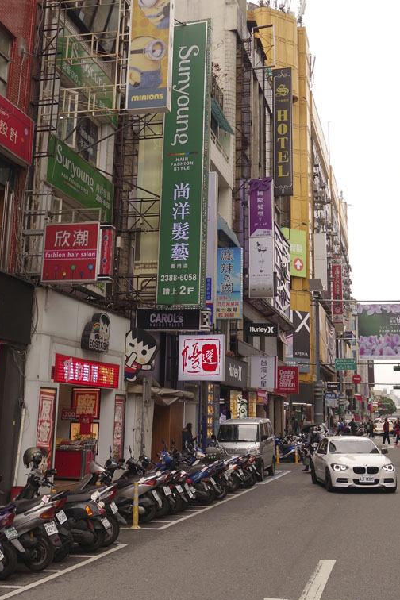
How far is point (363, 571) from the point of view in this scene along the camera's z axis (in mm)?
9584

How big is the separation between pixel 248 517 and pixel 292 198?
61.0 m

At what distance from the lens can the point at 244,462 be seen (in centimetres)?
2074

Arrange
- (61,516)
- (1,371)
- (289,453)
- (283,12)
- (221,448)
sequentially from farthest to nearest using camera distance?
(283,12) > (289,453) > (221,448) > (1,371) > (61,516)

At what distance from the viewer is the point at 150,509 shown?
47.9 feet

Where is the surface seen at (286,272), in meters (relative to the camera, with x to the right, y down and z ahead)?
(6.17, -1.99, 51.89)

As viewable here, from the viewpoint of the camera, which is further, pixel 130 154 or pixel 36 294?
pixel 130 154

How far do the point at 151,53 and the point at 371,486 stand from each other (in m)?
12.7

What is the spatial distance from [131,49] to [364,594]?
14728mm

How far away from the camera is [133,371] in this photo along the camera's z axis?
77.2ft

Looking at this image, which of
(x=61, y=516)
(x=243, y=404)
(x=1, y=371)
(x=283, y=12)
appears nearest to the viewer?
(x=61, y=516)

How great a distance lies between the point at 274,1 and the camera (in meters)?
75.6

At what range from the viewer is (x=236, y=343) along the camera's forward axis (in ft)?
136

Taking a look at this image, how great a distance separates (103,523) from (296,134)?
68647mm

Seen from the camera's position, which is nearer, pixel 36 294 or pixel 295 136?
pixel 36 294

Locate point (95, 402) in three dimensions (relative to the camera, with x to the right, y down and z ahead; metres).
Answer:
(-3.19, 3.11, 22.43)

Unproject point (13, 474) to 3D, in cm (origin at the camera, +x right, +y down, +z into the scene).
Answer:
(-433, 401, 1712)

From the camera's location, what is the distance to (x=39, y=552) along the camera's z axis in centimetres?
1013

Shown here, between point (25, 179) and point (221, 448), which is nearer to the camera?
point (25, 179)

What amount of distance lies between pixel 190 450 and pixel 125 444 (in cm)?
569

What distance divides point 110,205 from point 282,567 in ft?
53.0

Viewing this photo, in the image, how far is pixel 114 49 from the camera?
23874 mm

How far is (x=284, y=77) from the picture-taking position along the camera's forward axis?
2170 inches
